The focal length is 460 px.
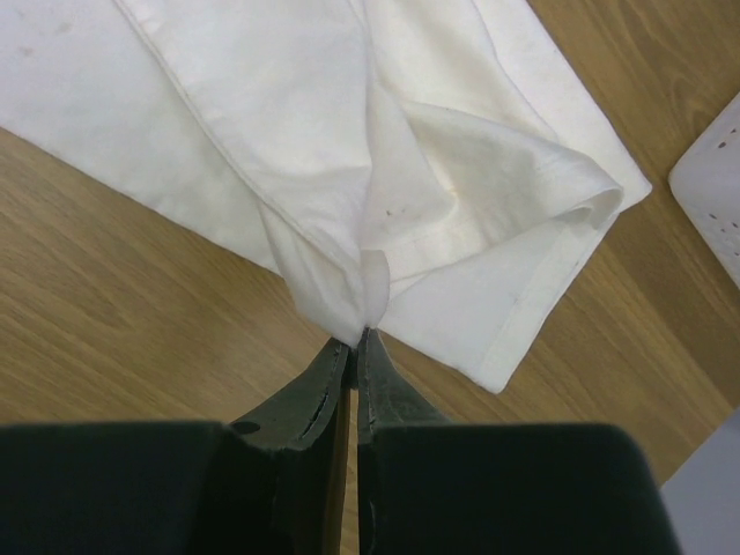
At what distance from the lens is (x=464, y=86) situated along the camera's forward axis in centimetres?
22.0

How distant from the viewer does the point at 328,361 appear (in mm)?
113

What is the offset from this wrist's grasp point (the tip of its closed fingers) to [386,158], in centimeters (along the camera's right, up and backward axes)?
(1.2, 7.3, -5.4)

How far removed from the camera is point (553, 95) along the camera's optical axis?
23.2cm

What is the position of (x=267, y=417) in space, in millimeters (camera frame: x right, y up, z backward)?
(-18, -24, -78)

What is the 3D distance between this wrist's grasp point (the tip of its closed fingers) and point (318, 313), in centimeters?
1.5

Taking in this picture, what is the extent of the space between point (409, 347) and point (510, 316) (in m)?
0.06

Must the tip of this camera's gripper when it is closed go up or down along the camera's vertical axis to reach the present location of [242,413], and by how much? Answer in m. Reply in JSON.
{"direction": "down", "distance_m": 0.049}

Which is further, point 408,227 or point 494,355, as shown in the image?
point 494,355

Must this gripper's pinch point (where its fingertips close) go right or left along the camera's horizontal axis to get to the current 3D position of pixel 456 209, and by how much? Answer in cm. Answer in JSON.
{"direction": "right", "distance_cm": 4.6}

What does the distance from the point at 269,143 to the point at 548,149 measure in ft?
0.38

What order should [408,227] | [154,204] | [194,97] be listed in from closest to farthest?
[194,97]
[154,204]
[408,227]

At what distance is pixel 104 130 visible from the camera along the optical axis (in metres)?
0.19

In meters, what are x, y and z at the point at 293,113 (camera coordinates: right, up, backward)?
(-0.030, 0.064, -0.175)

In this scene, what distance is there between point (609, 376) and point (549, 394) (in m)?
0.04

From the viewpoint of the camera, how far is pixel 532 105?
0.23m

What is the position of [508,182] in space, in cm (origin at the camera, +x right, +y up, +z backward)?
(6.2, 4.5, -20.7)

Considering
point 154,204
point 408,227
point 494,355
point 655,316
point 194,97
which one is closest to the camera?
point 194,97

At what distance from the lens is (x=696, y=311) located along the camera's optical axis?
29.5cm

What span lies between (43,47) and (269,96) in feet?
0.30

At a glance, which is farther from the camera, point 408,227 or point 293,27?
point 408,227

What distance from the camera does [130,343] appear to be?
0.21 metres

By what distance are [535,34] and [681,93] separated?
0.10 metres

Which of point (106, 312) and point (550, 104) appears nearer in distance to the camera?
point (106, 312)

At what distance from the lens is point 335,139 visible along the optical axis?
0.18 m

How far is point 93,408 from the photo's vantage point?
21.6 cm

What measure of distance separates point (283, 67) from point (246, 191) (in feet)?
0.18
